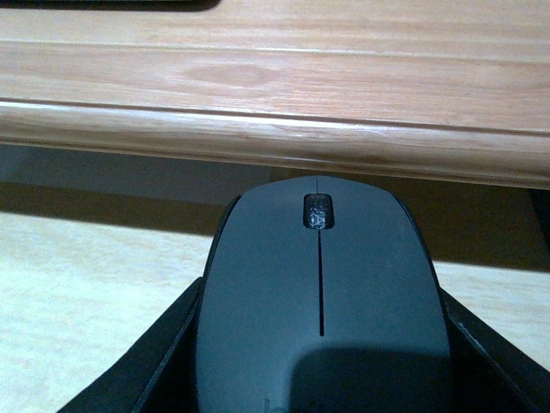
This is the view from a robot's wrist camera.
- the bench at x=258, y=134 vs the mouse at x=320, y=312 closest: The mouse.
- distance camera to the spot at pixel x=9, y=399: 14.4 cm.
- deeper object, the spot at pixel x=162, y=211 vs the spot at pixel x=156, y=355: The spot at pixel x=162, y=211.
